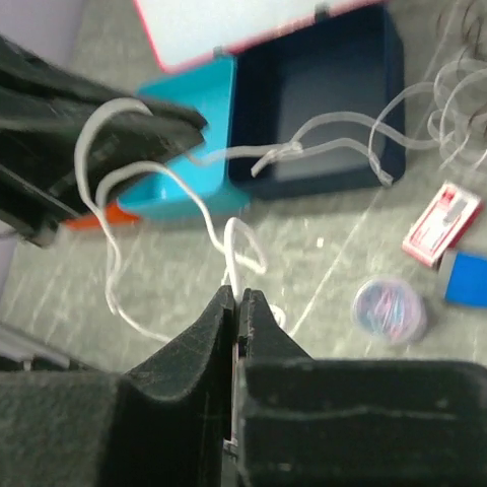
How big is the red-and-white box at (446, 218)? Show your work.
True span ≈ 7.5 cm
Endpoints: (416, 258), (467, 191)
Span in pixels = √((467 - 416)² + (258 - 191)²) = 84 px
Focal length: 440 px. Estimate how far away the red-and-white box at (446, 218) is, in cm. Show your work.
Depth = focal length × true span / span in pixels = 440 × 7.5 / 84 = 39.3 cm
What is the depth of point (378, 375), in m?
0.03
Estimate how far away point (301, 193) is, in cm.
48.5
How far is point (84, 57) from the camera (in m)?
0.83
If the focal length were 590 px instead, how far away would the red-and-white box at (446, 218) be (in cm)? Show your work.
Depth = focal length × true span / span in pixels = 590 × 7.5 / 84 = 52.7 cm
